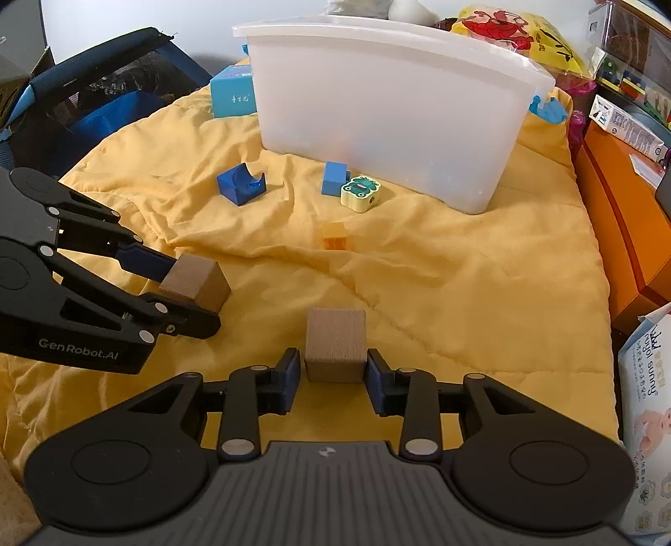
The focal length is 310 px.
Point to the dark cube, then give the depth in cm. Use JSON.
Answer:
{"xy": [195, 282], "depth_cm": 16.5}

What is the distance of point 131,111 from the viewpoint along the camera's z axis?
0.527 meters

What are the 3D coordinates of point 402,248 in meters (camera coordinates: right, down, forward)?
(0.050, -0.024, 0.218)

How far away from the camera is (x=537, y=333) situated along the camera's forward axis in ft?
0.562

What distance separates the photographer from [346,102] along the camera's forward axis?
0.744ft

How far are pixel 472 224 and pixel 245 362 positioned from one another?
200 mm

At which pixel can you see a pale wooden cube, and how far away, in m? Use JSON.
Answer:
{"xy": [334, 345], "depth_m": 0.131}

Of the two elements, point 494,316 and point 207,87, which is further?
point 207,87

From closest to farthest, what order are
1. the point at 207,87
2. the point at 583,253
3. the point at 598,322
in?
1. the point at 598,322
2. the point at 583,253
3. the point at 207,87

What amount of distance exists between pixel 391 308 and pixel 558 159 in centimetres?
33.4

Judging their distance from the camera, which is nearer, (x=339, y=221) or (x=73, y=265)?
(x=73, y=265)

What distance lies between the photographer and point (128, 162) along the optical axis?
0.294 metres

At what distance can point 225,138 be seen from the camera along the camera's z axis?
0.320 m

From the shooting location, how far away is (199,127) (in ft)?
1.102

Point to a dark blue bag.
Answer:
(97, 97)

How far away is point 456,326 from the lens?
0.176m

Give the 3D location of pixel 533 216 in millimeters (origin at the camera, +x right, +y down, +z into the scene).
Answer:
(189, -61, 247)

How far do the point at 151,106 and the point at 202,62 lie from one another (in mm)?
412

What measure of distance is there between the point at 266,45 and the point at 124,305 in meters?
0.236

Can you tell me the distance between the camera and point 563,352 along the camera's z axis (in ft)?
0.531
